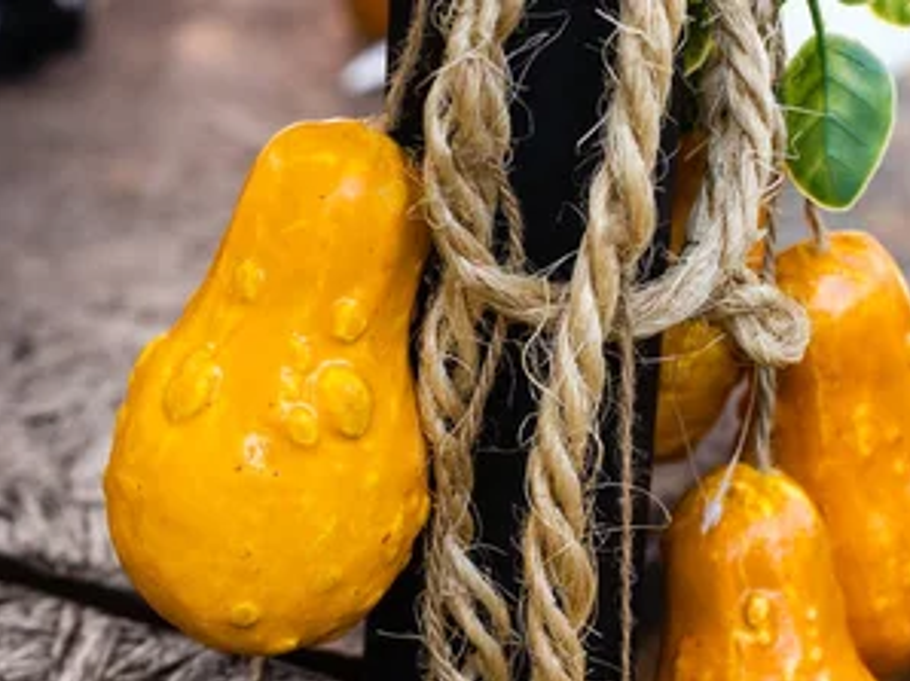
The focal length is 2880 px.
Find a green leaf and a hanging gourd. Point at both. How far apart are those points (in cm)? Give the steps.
Green leaf: pixel (835, 117), depth ≈ 58.5 cm
Hanging gourd: pixel (285, 407), depth ≈ 55.6 cm
Gap across the image ≈ 12.8 cm
Depth gap = 58.5 − 55.6 = 2.9 cm
Straight-line distance = √(gap across the image² + depth gap²) = √(12.8² + 2.9²) = 13.1 cm
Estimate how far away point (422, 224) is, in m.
0.563
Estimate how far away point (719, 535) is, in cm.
59.3
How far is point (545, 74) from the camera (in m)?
0.557
